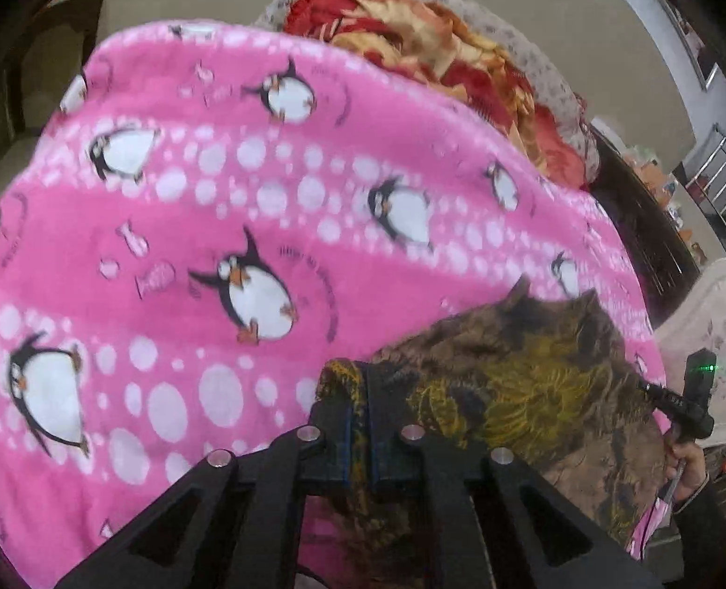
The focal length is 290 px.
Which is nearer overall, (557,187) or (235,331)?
(235,331)

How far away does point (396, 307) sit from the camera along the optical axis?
0.16 m

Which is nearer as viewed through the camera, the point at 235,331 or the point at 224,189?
the point at 235,331

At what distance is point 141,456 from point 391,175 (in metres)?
0.20

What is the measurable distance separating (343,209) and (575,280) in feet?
0.81

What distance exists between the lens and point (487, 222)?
21.1 centimetres

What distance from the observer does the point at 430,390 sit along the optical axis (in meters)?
0.12

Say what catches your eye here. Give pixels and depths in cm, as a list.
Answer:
- pink penguin blanket (221, 220): 12.9 cm

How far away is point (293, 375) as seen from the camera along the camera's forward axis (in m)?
0.12

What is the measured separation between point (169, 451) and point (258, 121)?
17.9 centimetres

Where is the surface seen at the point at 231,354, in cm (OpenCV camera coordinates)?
(-5.4, 2.4, 10.7)

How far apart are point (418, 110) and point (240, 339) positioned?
0.641 ft

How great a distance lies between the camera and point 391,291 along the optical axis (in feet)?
0.53

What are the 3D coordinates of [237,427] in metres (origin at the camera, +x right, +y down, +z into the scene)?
(-0.048, 0.051, 0.094)

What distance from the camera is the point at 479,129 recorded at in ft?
0.88

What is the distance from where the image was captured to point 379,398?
3.86 inches

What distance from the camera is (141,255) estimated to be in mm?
102

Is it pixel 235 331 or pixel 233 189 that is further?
pixel 233 189
